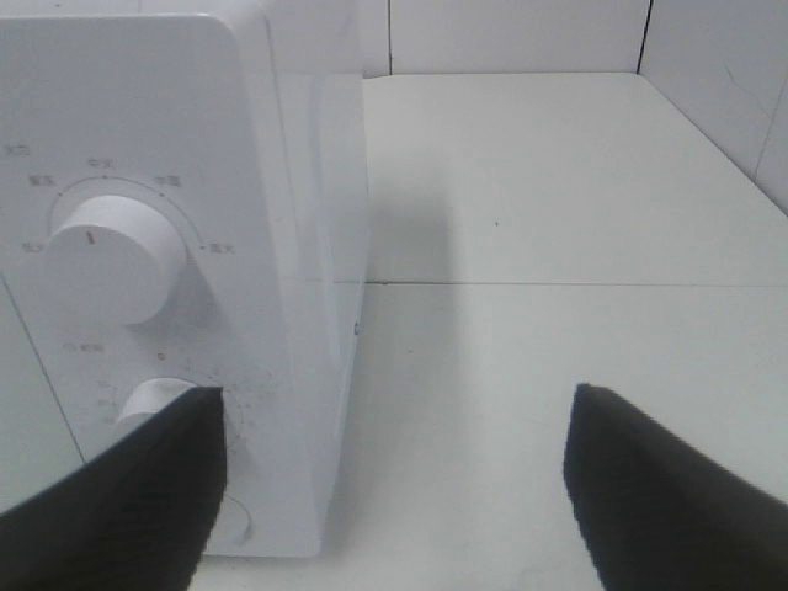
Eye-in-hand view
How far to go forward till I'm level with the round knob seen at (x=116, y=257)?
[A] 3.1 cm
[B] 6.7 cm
[B] 6.7 cm

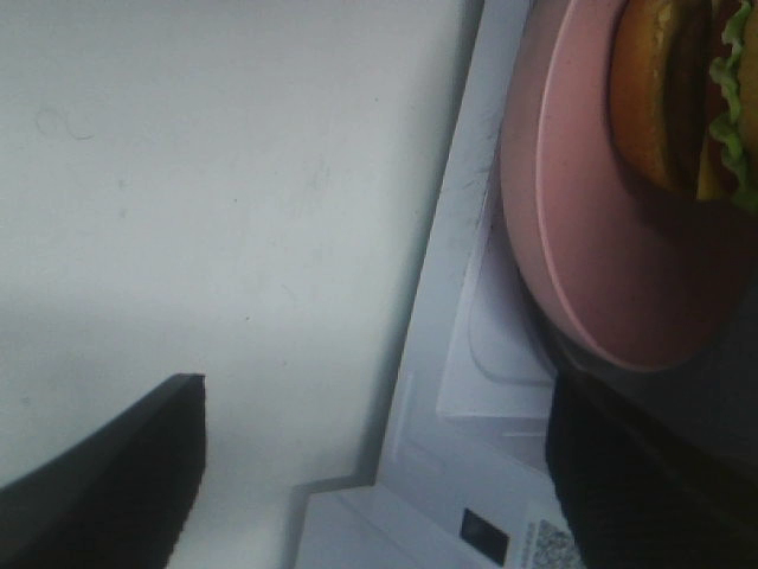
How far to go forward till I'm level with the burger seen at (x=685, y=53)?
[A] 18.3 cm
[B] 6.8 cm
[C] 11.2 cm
[A] 18.3 cm

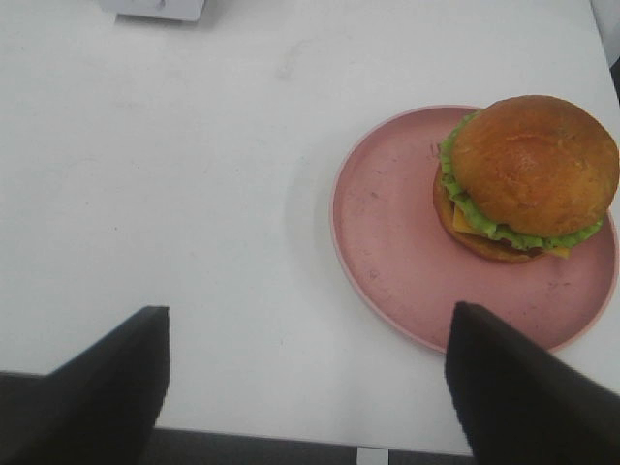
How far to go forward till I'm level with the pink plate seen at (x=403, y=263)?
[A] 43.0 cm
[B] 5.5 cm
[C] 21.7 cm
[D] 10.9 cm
[C] 21.7 cm

